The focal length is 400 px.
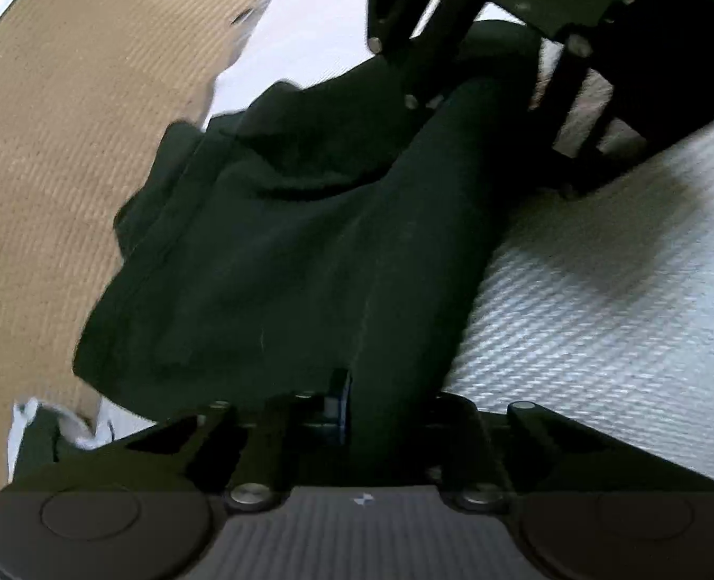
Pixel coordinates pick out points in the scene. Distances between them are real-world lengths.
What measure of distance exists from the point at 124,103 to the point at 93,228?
16.5 cm

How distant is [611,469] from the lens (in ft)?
0.202

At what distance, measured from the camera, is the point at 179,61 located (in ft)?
1.441

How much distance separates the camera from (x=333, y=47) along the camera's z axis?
0.296m

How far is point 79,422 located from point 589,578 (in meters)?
0.516

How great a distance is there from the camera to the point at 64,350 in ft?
1.335

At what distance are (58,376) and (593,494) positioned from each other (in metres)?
0.558

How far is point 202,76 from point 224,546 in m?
0.559

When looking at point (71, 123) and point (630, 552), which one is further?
point (71, 123)

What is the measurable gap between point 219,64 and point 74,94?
207 mm

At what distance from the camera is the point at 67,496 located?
0.172 ft

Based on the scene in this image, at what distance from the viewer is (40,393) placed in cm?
39.0

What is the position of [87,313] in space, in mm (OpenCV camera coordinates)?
(-339, 31, 419)

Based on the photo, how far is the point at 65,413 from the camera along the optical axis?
1.210ft

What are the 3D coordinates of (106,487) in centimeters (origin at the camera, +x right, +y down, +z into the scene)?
(-4.8, 3.8, 5.8)

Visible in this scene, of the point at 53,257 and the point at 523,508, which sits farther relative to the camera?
the point at 53,257

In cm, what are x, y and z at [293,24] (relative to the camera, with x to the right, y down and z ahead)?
(-7.7, -31.1, 39.0)

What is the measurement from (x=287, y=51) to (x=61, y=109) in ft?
1.009

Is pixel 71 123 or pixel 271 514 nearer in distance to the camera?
pixel 271 514

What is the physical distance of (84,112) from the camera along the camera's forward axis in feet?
1.262

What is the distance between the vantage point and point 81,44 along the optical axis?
35.8 cm
